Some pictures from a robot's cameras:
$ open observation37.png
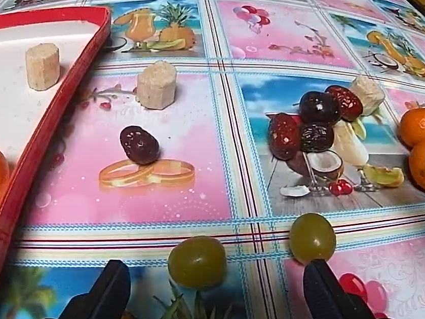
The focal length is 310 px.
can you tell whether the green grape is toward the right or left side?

right

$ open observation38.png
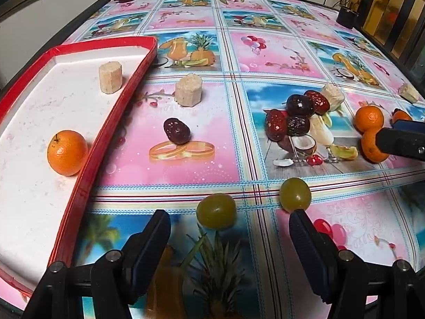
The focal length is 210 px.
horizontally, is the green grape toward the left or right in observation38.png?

right

